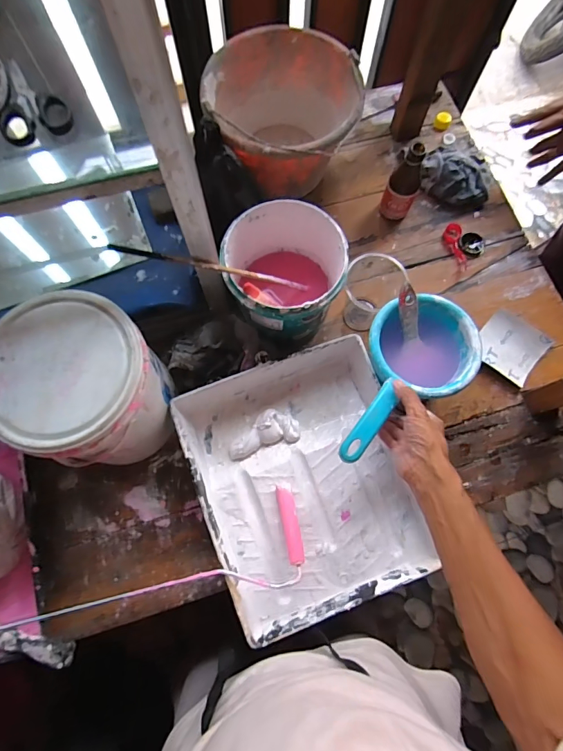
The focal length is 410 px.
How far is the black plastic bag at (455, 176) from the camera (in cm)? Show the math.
Edge pixels: (420, 179), (490, 179)
True size: about 12.2 cm
Size in pixels = 490 - 420 = 70 px
Distance from the camera = focal length * true size / size in pixels = 410 * 12.2 / 70 = 71.5 cm
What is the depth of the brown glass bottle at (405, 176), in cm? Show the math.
Edge pixels: (423, 144), (385, 220)
True size: about 13.9 cm
Size in pixels = sqrt((423 - 385)^2 + (220 - 144)^2) = 85 px
Distance from the camera = focal length * true size / size in pixels = 410 * 13.9 / 85 = 67.0 cm
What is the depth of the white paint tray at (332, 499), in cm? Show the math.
Edge pixels: (263, 365), (348, 611)
True size: about 36.8 cm
Size in pixels = sqrt((348 - 263)^2 + (611 - 365)^2) = 260 px
Distance from the camera = focal length * true size / size in pixels = 410 * 36.8 / 260 = 58.0 cm
